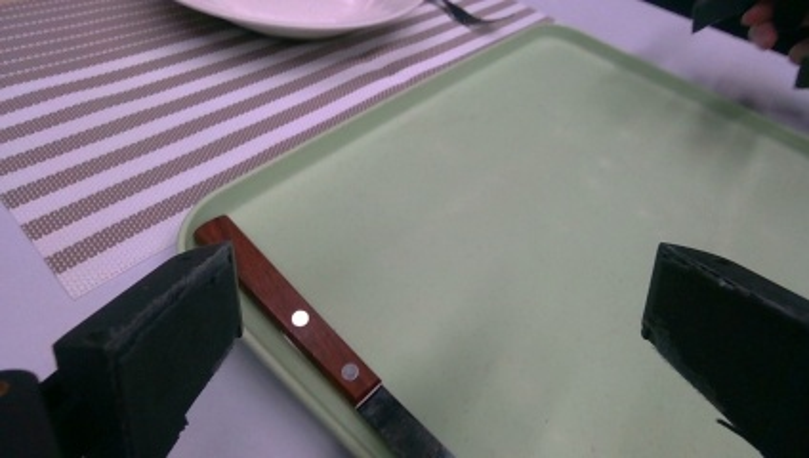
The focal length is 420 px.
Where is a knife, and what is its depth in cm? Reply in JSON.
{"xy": [411, 441], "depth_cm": 14.1}
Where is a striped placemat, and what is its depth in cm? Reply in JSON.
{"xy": [155, 100], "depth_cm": 23.9}
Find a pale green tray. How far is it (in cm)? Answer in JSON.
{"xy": [462, 222], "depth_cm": 21.5}
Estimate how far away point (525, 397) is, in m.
0.16
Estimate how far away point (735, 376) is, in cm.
6.8
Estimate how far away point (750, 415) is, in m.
0.07
